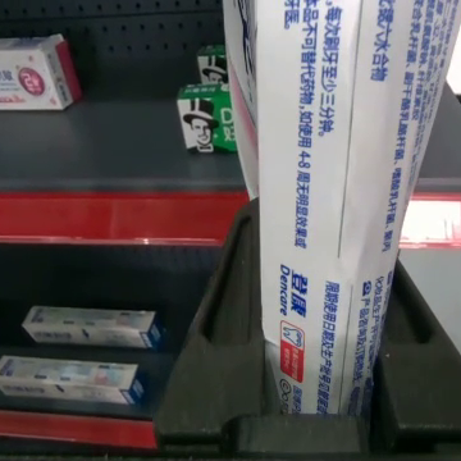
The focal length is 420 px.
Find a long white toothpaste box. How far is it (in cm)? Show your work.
Location: (91, 382)
Endpoints: (64, 398), (67, 360)
Apparent size = √((67 − 64)² + (398 − 360)²) = 38 px
Physical size ≈ 5.8 cm
Depth = focal length × physical size / apparent size = 420 × 5.8 / 38 = 64.1 cm
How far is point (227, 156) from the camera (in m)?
0.349
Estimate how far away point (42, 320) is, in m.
0.700
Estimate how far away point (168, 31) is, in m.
0.528
